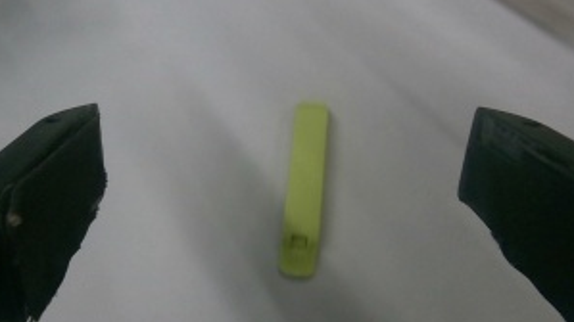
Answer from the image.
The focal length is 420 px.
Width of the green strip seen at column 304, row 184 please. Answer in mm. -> 14 millimetres
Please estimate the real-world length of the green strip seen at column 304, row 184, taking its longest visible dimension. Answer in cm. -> 6.6 centimetres
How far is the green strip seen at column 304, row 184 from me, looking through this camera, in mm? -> 158 millimetres
